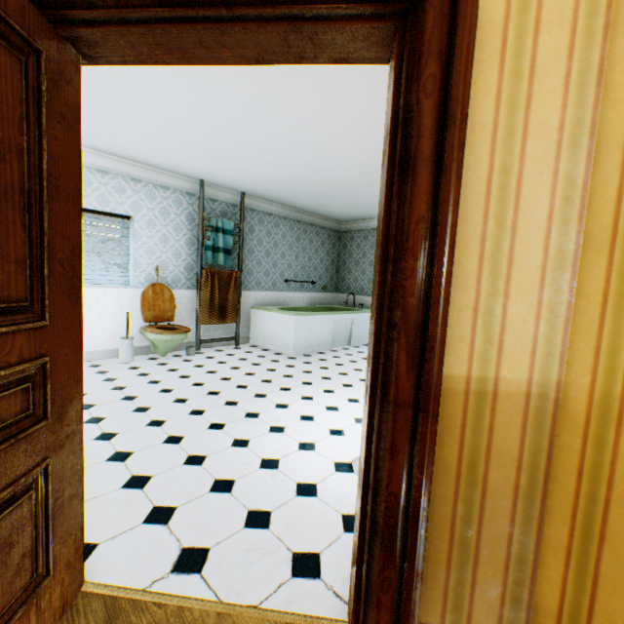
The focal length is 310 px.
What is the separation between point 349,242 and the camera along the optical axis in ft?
28.8

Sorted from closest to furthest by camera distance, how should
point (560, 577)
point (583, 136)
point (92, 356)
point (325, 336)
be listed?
point (583, 136) → point (560, 577) → point (92, 356) → point (325, 336)

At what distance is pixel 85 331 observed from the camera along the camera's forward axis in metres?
4.86

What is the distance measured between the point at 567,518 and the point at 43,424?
6.12ft

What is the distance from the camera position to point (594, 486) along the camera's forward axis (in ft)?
3.37

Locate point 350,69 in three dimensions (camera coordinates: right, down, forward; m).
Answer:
(0.32, -2.01, 2.58)

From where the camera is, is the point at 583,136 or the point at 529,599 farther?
the point at 529,599

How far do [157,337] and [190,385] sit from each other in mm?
1248

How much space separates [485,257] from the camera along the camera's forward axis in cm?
107

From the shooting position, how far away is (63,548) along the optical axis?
127 centimetres

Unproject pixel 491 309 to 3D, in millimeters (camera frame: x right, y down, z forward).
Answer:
(621, -8, 1077)

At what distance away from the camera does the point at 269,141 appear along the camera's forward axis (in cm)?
401

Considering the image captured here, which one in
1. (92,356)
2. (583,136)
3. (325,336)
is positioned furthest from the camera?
(325,336)

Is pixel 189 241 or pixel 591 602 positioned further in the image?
pixel 189 241

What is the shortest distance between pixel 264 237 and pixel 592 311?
6.63 meters

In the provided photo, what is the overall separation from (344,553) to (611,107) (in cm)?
219

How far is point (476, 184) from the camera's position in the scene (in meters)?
1.05

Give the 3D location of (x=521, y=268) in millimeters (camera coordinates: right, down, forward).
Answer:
(709, -147, 1058)

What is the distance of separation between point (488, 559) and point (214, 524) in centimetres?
143

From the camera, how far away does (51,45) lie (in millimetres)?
1072

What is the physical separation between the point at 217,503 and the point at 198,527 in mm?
209

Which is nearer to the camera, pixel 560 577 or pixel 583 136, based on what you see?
pixel 583 136

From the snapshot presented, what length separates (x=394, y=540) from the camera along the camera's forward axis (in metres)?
1.05
